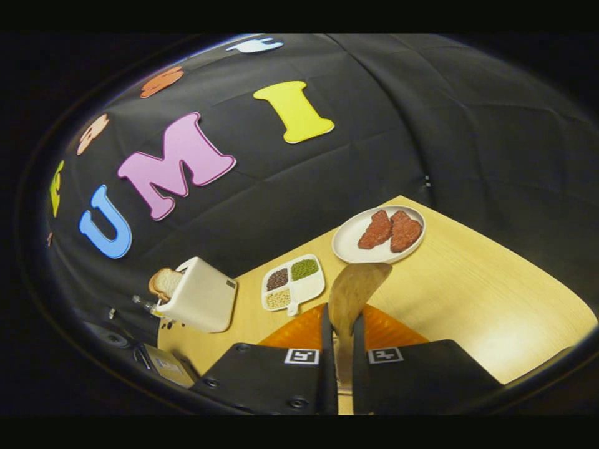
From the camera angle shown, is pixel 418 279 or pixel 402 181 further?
pixel 402 181

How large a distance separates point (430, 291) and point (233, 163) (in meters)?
0.55

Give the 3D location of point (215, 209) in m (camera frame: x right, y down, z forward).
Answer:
(-0.261, -0.057, 0.531)

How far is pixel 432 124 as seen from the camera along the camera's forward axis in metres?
0.44

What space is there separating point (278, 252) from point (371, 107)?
24.70 inches

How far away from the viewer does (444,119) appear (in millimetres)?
382

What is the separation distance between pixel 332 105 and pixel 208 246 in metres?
0.63

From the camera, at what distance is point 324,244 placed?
17.45 inches

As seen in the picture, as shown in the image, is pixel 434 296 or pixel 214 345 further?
pixel 214 345

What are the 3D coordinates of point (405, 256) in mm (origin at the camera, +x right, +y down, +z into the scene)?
(178, 61, 281)

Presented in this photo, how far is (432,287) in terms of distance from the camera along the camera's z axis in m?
0.20

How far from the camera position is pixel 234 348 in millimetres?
68

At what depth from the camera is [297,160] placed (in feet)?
1.67

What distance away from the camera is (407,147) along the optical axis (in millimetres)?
530

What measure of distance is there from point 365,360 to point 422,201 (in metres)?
0.75

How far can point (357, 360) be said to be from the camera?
62 mm

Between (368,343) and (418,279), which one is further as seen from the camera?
(418,279)
